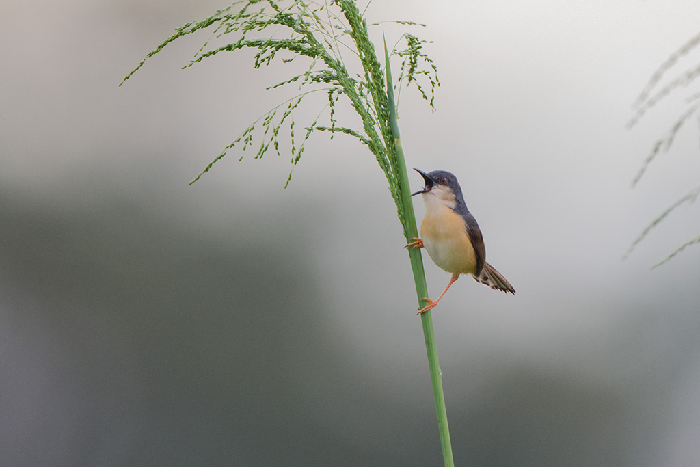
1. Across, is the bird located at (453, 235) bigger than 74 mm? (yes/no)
No.
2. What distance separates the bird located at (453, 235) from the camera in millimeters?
530
